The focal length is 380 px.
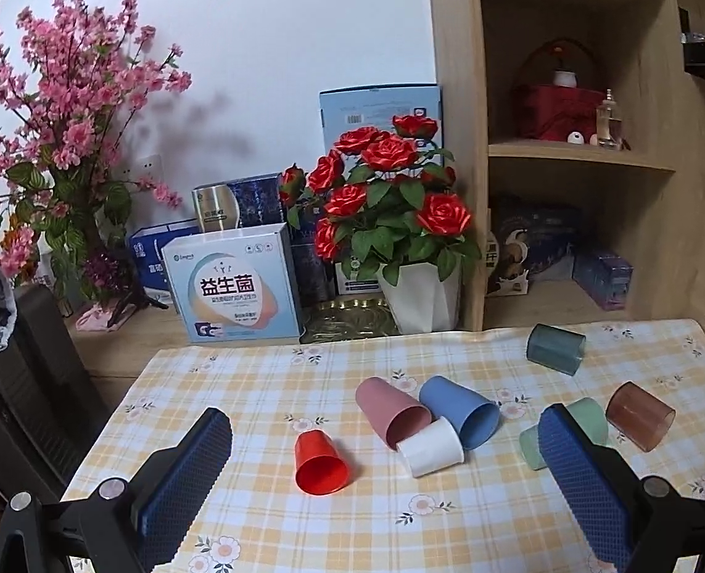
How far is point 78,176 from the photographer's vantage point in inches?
30.87

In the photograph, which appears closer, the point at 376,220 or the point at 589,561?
the point at 589,561

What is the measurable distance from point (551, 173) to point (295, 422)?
864 millimetres

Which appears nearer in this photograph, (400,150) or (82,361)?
(400,150)

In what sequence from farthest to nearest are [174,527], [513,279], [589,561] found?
[513,279], [589,561], [174,527]

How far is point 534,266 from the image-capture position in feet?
3.015

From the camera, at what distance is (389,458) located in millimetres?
468

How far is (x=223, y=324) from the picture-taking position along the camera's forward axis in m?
0.819

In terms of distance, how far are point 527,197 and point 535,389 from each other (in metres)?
0.573

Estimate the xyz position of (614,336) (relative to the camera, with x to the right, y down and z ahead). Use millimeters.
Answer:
(531, 99, 635)

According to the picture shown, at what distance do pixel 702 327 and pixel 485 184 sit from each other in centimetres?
62.0

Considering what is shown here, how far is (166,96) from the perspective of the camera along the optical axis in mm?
884

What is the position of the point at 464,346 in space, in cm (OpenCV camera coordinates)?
(20.4, 11.0, 66.7)

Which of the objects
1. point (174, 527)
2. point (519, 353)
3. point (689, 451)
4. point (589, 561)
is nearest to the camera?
point (174, 527)

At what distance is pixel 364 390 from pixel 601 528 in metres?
0.479

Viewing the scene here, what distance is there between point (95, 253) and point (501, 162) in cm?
117.1

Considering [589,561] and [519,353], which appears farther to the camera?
[519,353]

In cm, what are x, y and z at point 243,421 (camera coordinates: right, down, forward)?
(-17.4, 21.1, 55.8)

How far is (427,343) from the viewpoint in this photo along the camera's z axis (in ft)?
2.273

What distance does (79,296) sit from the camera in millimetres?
1070

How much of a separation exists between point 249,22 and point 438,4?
479mm

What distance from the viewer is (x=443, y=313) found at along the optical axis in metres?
0.700

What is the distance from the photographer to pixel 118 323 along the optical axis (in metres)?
0.977
